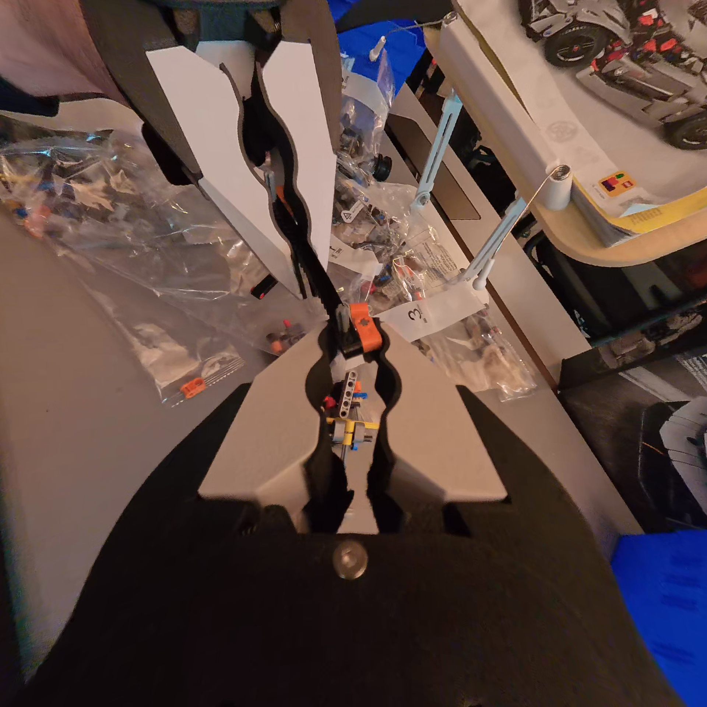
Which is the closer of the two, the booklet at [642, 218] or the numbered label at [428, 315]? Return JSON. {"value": "booklet"}
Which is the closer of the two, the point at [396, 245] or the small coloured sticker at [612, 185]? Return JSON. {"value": "small coloured sticker at [612, 185]"}
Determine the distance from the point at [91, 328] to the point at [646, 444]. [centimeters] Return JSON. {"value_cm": 54.3}
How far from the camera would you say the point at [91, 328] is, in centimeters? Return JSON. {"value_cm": 20.3}
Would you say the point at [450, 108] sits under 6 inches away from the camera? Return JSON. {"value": false}
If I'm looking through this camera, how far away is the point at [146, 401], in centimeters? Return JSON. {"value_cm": 19.9}
